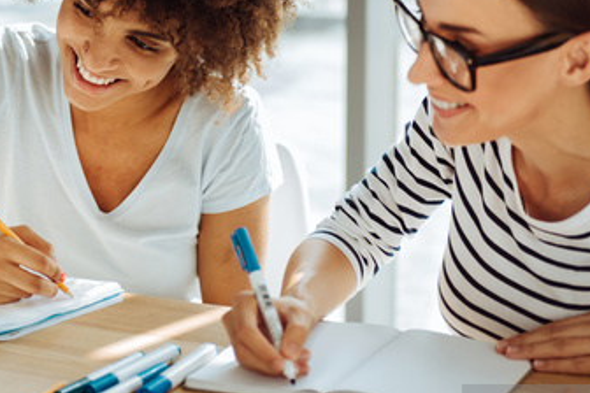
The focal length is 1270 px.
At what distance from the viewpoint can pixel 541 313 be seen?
1553 millimetres

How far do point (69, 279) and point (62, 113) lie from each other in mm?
373

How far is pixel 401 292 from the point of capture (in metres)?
2.73

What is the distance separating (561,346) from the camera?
52.4 inches

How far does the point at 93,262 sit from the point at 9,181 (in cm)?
20

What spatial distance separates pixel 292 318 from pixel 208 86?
1.93 feet

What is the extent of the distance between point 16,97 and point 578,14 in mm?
921

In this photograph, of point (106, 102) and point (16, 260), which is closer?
point (16, 260)

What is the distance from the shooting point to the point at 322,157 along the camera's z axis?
2.73m

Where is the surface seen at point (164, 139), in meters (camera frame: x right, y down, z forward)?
(-0.19, -0.09, 1.88)

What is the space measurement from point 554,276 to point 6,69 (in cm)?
90

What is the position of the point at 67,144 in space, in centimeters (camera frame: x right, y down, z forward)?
(-34, -8, 189)

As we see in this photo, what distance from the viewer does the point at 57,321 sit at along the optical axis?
146 centimetres

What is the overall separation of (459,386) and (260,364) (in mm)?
197

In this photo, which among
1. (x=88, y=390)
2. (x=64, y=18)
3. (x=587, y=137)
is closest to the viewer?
(x=88, y=390)

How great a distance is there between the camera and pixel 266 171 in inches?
73.6

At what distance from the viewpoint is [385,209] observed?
1.68 metres

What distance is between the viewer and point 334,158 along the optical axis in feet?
8.91

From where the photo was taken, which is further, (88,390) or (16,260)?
(16,260)

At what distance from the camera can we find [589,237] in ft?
4.85

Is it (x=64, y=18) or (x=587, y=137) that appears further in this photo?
(x=64, y=18)

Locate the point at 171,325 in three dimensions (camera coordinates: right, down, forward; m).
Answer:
(-0.14, 0.15, 1.47)

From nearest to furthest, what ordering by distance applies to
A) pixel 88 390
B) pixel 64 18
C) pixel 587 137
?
pixel 88 390, pixel 587 137, pixel 64 18
